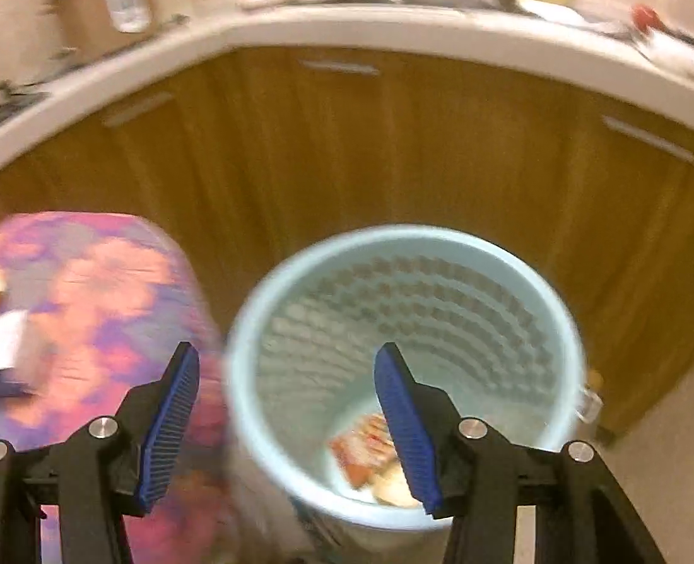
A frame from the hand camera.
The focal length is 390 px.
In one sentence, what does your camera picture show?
It shows an open light blue plastic basket with a few items inside, in front of wooden cabinets and beside a floral-patterned surface, with my gripper fingers in the foreground.

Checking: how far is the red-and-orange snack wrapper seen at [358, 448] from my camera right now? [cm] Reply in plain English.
Estimated at 41 cm.

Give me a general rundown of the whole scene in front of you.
I'm looking at a room with brown wooden cabinets under a pale, curved countertop. A light blue perforated plastic basket stands open in the middle with a couple of items at the bottom, and a colourful floral-covered surface is on the left. My black gripper fingers with blue ridged pads reach in from the bottom of the view.

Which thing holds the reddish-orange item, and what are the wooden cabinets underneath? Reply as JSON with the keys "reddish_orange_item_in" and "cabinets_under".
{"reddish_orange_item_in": "light blue plastic basket", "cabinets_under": "pale countertop"}

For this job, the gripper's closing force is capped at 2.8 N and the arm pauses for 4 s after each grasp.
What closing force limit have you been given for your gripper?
My gripper's closing force is capped at 2.8 N.

